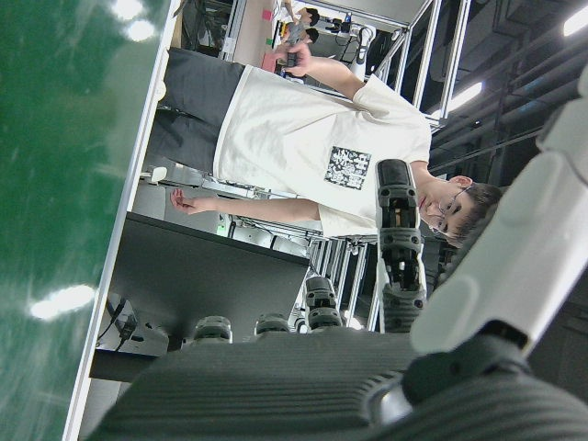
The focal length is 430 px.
- Where along the depth axis is the point at <486, 275>, counting from the camera?
- The point at <486, 275> sits about 8 cm away.
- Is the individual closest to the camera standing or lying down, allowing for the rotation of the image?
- The individual is standing upright, although the rotated view makes the body appear sideways.
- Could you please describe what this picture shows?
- The picture is a sideways view of an indoor workspace in which a person with glasses holds a device beside a glossy green surface, with jointed robotic fingers in the foreground and metal framing behind.
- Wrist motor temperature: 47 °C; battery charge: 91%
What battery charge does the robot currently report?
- The robot reports a battery charge of 91%.
- Judge whether the point at <551, 405> lies more than 3 cm away from the camera. Return a boolean.
- true
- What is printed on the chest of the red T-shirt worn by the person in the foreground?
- The T-shirt is white or cream rather than red, and it has a square black-and-white design on the chest.
- How far apart, point to point, are the person at <303, 129> and the point at <486, 275>?
- It's about 131 cm.
- Distance of the person at <303, 129> from the lens?
- Maybe 135 cm.
